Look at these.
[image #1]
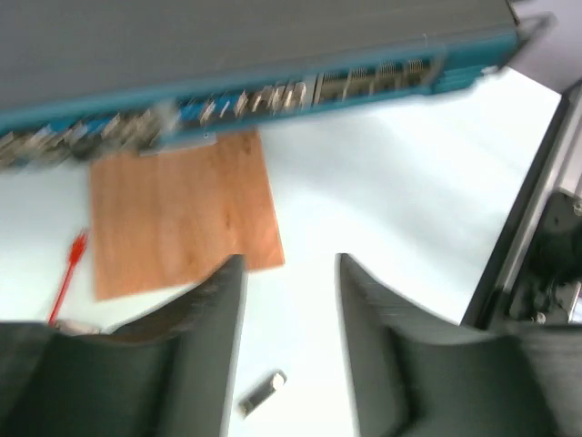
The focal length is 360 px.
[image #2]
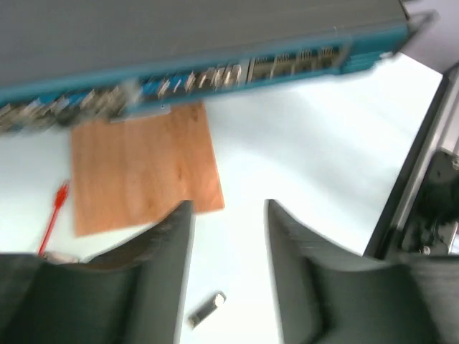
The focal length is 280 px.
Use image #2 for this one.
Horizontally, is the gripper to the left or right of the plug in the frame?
right
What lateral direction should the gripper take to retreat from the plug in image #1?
right
